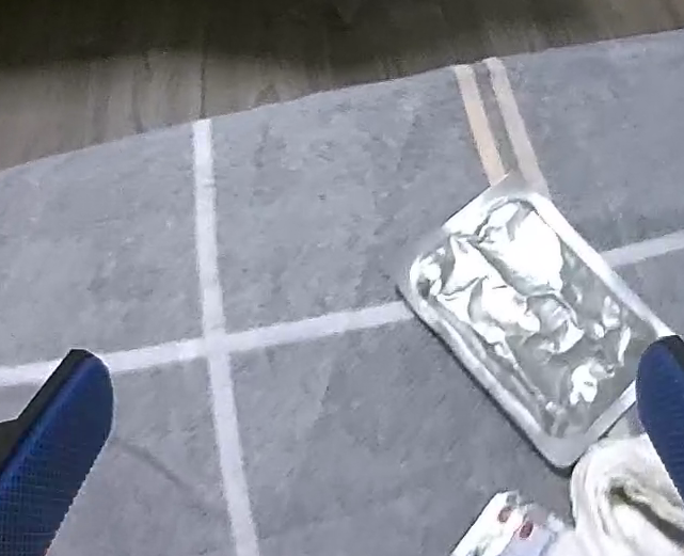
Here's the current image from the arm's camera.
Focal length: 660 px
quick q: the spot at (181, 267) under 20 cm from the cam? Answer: No
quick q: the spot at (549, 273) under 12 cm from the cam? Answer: No
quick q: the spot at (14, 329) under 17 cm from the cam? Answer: No
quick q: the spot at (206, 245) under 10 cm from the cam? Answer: No
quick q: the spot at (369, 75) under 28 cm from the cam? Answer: No
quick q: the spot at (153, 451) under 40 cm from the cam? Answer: Yes
